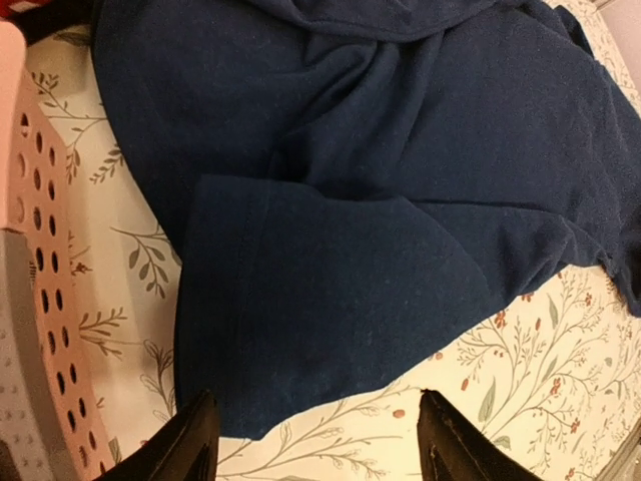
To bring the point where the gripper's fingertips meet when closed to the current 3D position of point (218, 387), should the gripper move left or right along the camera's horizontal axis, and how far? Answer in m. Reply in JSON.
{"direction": "left", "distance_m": 0.041}

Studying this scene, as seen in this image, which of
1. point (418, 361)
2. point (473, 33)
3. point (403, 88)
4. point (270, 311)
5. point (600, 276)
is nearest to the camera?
point (270, 311)

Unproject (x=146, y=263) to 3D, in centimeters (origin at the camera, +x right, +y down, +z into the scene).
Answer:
(-7.6, 1.2, 14.0)

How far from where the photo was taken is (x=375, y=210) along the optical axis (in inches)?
5.54

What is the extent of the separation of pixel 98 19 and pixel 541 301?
1.087 ft

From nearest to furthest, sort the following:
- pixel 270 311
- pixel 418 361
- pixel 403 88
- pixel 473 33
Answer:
pixel 270 311 < pixel 418 361 < pixel 403 88 < pixel 473 33

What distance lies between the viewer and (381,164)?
0.554ft

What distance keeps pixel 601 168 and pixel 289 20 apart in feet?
1.048

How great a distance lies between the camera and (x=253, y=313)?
0.423 ft

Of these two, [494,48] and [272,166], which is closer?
[272,166]

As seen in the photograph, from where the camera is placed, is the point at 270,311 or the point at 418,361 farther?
the point at 418,361

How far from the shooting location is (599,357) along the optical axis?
0.805ft

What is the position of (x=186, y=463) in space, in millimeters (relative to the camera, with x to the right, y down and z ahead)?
(-33, 57, 68)

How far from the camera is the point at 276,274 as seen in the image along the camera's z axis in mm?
129

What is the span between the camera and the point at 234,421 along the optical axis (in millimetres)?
128

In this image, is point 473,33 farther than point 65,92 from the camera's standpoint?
Yes

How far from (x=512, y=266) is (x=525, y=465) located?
0.177 m

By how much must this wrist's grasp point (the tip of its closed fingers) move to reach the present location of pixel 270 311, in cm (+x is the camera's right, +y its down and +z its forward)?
(-1.8, -2.3, 3.6)

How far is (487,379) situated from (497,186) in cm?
13.0

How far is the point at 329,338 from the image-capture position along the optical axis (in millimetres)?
136

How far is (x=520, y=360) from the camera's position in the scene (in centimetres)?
20.4

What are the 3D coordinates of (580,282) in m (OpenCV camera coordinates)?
(0.234, 0.041, 0.240)

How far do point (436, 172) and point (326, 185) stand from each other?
0.077 m

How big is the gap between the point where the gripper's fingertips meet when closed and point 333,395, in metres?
0.053

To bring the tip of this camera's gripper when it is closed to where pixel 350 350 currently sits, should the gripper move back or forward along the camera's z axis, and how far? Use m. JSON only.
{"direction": "forward", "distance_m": 0.046}

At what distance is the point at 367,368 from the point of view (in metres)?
0.144

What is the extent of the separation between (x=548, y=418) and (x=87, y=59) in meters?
0.407
